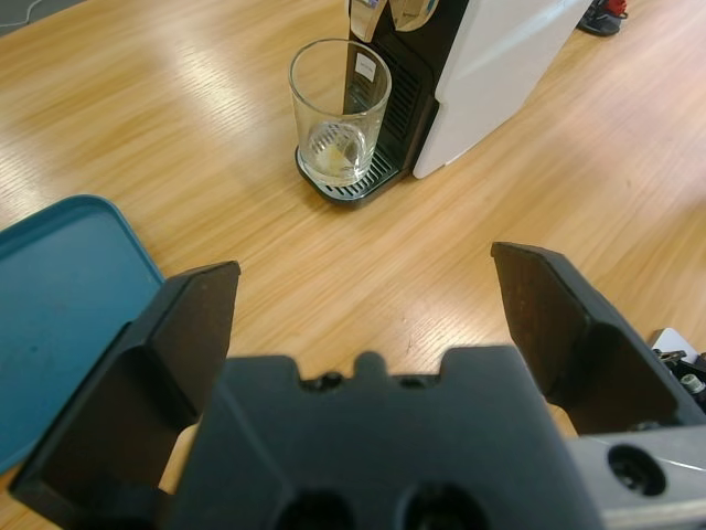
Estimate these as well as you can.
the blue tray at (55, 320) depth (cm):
25.0
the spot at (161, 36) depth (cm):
35.8
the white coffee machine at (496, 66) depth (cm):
24.7
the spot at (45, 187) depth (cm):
28.5
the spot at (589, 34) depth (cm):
47.0
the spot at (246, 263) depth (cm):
28.9
